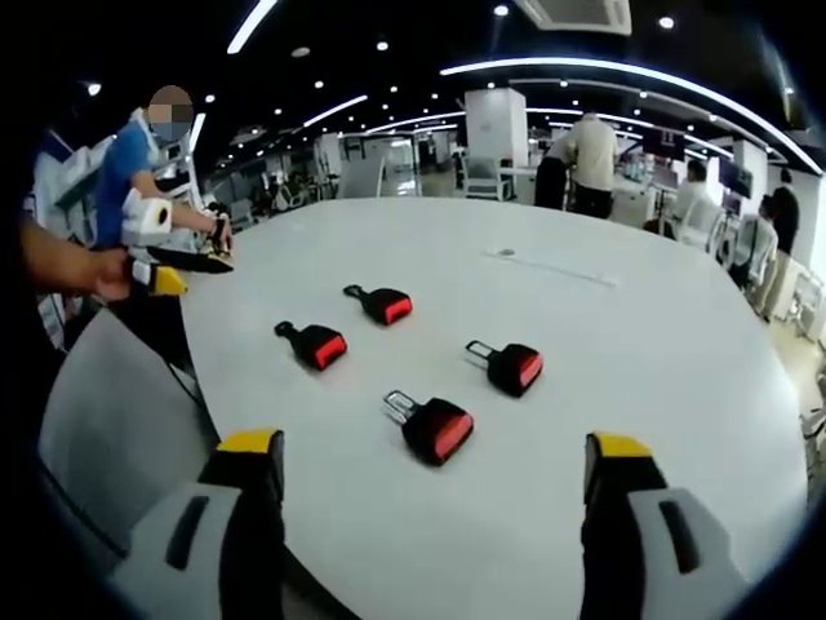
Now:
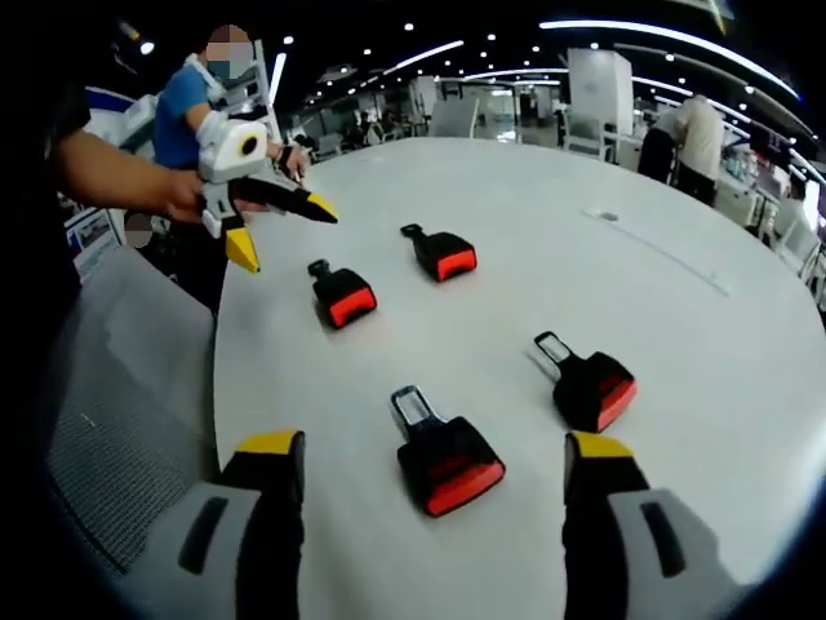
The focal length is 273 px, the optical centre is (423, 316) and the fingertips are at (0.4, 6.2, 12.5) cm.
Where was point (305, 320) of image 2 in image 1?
[288, 368]
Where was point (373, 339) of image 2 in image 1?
[349, 372]
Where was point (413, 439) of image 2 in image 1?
[408, 419]
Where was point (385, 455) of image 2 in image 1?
[385, 437]
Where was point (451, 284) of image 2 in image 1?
[396, 325]
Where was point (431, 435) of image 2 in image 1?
[419, 409]
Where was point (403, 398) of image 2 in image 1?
[392, 398]
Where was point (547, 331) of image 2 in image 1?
[473, 340]
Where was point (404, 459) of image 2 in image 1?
[405, 433]
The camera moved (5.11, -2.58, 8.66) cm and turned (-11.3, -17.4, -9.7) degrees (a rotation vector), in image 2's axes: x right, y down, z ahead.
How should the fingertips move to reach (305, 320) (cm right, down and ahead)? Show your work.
Match in image 1: (288, 368)
Lens distortion: too large to triangulate
Depth ≈ 27.0 cm
Right of the camera ≈ -12.5 cm
Down from the camera ≈ 0.5 cm
Offset = (right, down, depth) − fingertips = (-12.5, 0.5, 27.0) − (0.4, 6.2, 12.5) = (-12.9, -5.7, 14.5) cm
Is that point where the fingertips would close? no
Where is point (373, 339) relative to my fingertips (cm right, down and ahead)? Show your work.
Match in image 1: (349, 372)
Lens distortion: small
With the camera's turn undone = (349, 372) rotated by (11.3, 17.4, 9.7) degrees = (431, 311)
Shift in x = 431 − 373 = 58 px
Pixels from centre = 431 − 423 = 8 px
Depth = (focal length × move right − pixels from centre × move ahead) ÷ shift = (273 × 5.11 − 8 × 8.66) ÷ 58 = (1395.03 − 69.28) ÷ 58 = 1325.75 ÷ 58 = 22.9 cm
Right of the camera = (x − centre x) × depth ÷ focal length = (373 − 423) × 22.9 ÷ 273 = -4.2 cm
Down from the camera = (y − centre y) × depth ÷ focal length = (339 − 316) × 22.9 ÷ 273 = 1.9 cm
Offset = (right, down, depth) − fingertips = (-4.2, 1.9, 22.9) − (0.4, 6.2, 12.5) = (-4.6, -4.3, 10.4) cm
Is that point where the fingertips would close? no
